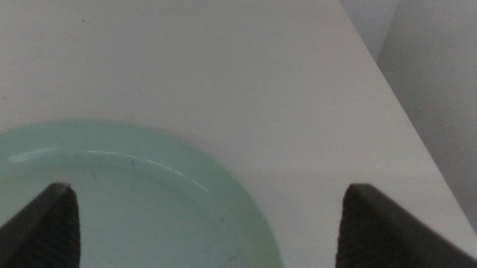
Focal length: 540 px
What 3D move, in the hand's own frame, puts the fingertips on the pale mint green bowl @ <130, 219>?
3.4 cm left / 9.0 cm down / 12.7 cm forward.
